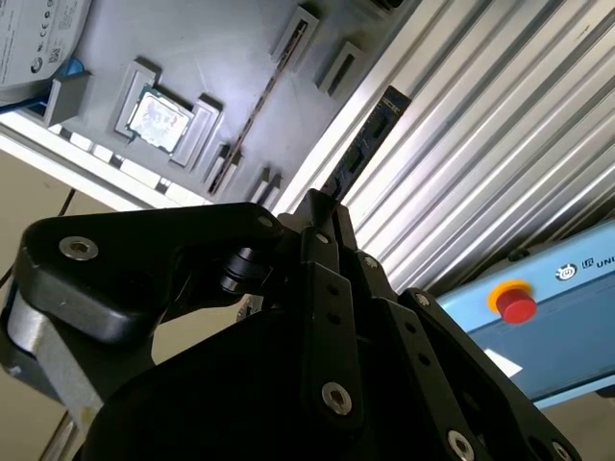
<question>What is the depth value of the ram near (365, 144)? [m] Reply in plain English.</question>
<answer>The camera sees the ram near (365, 144) at a depth of 0.143 metres.</answer>
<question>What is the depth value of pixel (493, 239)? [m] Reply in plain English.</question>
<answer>The camera sees pixel (493, 239) at a depth of 0.345 metres.</answer>
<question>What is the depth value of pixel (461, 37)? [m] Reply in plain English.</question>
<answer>The camera sees pixel (461, 37) at a depth of 0.263 metres.</answer>
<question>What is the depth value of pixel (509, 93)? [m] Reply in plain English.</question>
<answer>The camera sees pixel (509, 93) at a depth of 0.282 metres.</answer>
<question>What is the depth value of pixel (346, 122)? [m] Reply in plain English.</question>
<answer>The camera sees pixel (346, 122) at a depth of 0.290 metres.</answer>
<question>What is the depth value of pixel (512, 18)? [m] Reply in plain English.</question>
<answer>The camera sees pixel (512, 18) at a depth of 0.257 metres.</answer>
